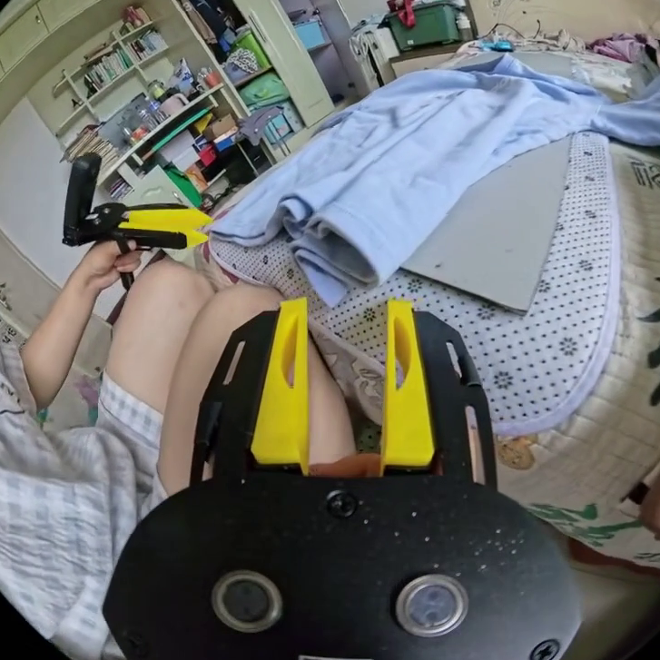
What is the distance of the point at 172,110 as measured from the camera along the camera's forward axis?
1.317 meters

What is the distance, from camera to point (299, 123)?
2.110 metres

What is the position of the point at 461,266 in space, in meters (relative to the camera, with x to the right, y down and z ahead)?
(0.107, -0.050, 0.186)

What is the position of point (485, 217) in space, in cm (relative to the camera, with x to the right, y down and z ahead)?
(14.4, -10.2, 19.6)

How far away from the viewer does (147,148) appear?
55.59 inches

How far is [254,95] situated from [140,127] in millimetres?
1067

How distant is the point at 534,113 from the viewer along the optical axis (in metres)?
0.244

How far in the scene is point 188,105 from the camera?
134.4 centimetres

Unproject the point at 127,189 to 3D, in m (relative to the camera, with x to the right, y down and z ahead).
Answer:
(-1.660, -1.082, 1.487)

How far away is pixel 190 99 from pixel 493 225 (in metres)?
2.540

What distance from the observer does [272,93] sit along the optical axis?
1.718 meters

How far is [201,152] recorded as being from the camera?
188.9 centimetres

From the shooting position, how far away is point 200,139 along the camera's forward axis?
183.3 cm

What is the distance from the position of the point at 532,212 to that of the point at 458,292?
0.389 feet

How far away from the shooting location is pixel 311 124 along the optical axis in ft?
6.954
